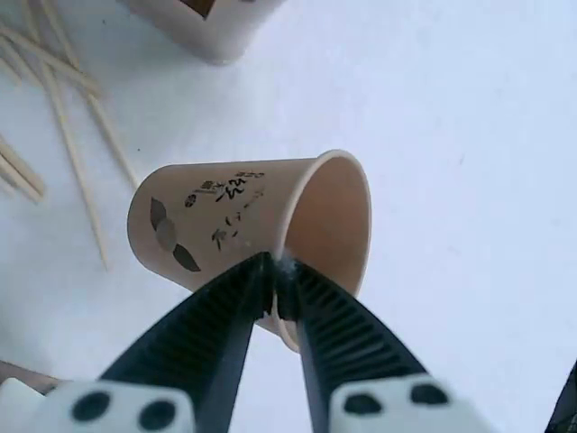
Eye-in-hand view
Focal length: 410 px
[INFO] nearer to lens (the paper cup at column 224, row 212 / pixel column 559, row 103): The paper cup at column 224, row 212.
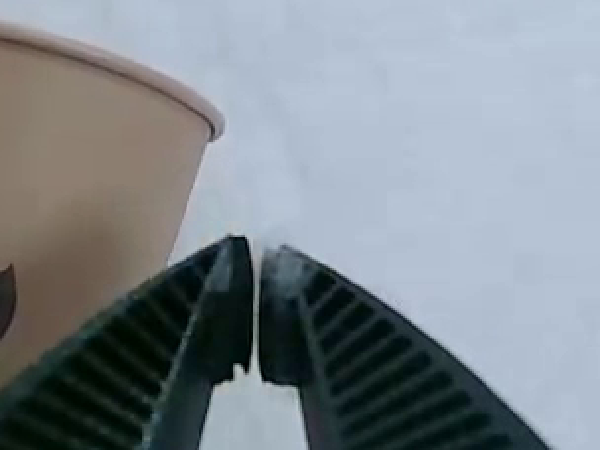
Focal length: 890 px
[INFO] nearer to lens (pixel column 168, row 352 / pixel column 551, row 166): Pixel column 168, row 352.
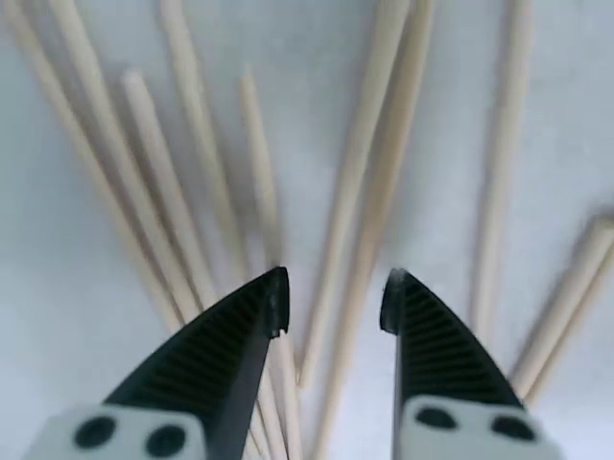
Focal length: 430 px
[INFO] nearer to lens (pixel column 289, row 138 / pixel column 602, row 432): Pixel column 289, row 138.
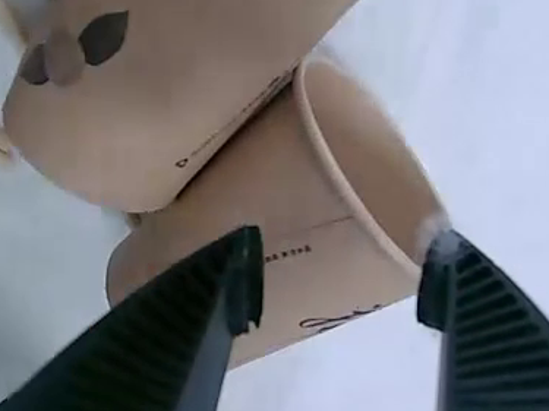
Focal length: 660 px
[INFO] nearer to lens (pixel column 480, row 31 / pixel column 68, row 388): Pixel column 68, row 388.
